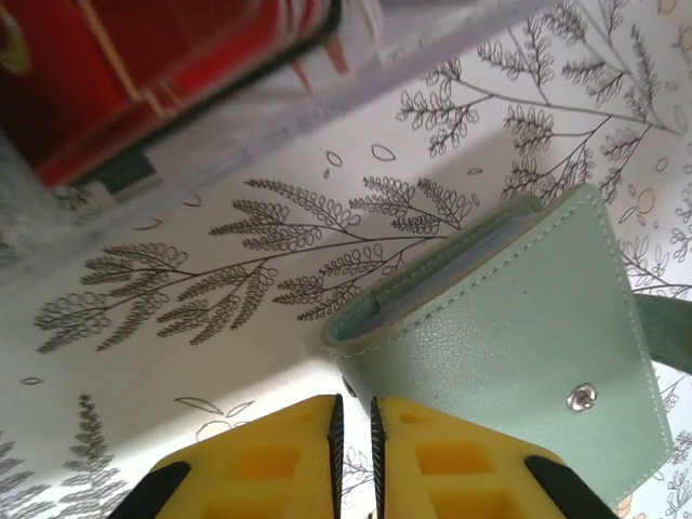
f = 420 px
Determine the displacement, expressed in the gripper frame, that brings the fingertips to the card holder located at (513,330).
1.4 inches to the right, 0.6 inches up and 0.5 inches forward.
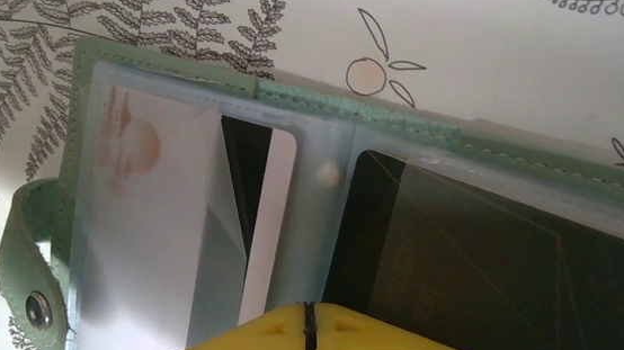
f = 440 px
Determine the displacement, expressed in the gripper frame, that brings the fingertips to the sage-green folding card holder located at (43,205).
3.0 inches to the left, 0.2 inches up and 1.5 inches forward.
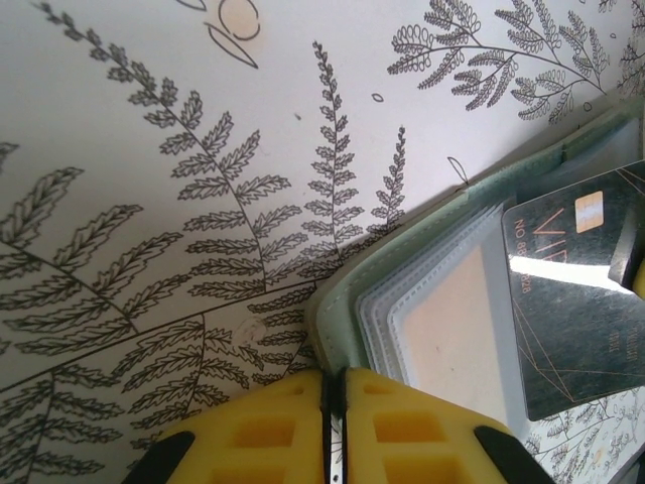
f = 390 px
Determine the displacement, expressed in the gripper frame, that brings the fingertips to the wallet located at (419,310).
0.9 inches to the right, 0.5 inches up and 0.5 inches forward.
